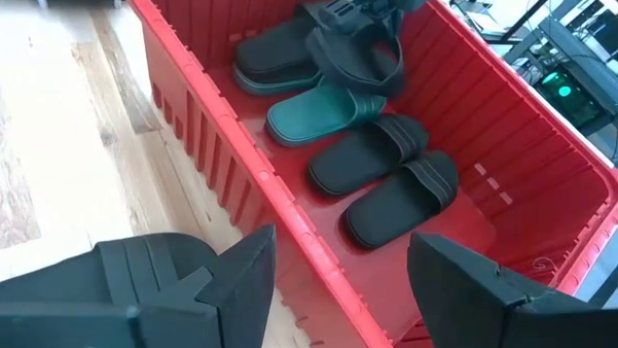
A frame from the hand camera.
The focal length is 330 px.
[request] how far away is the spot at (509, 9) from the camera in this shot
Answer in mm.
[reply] The spot at (509, 9) sits about 3377 mm away.
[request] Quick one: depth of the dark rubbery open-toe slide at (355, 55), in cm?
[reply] Estimated at 46.9 cm.
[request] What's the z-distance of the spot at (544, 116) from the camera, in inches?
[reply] I'd estimate 18.4 in.
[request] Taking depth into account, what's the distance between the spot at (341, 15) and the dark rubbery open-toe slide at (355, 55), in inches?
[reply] Straight line: 2.5 in.
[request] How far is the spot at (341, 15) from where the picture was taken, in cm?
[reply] Somewhere near 42.0 cm.
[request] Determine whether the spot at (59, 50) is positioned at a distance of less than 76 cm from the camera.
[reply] yep
